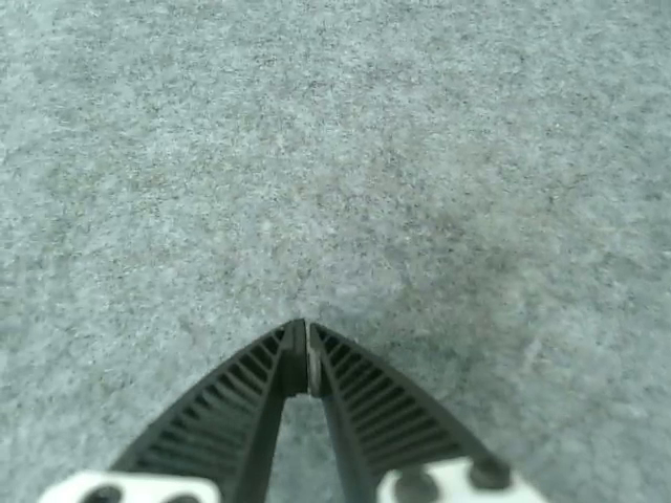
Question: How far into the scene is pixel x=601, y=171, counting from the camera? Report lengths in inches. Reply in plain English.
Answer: Depth: 7.8 inches.

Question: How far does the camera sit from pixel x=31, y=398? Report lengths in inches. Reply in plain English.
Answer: The depth is 6.1 inches.

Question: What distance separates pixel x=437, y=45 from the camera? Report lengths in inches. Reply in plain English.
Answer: About 9.0 inches.

